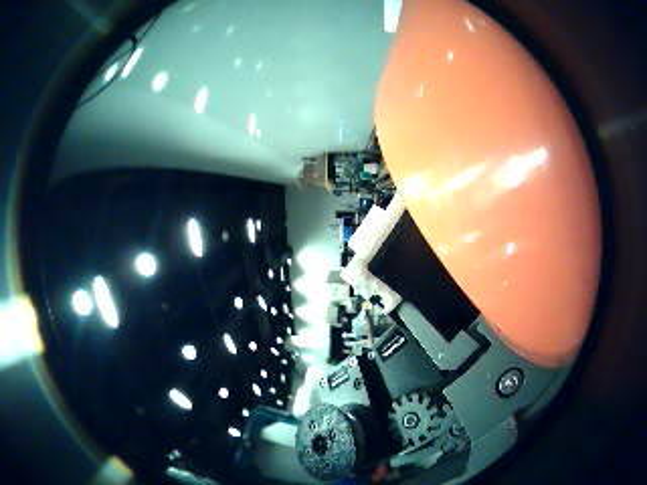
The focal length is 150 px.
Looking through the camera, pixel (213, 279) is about 3.11 meters away.
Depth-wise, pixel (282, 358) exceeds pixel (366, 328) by 4.09 meters.
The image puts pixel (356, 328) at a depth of 1.73 meters.
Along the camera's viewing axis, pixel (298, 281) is 6.51 meters out.
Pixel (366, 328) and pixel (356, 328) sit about 0.14 meters from each other.
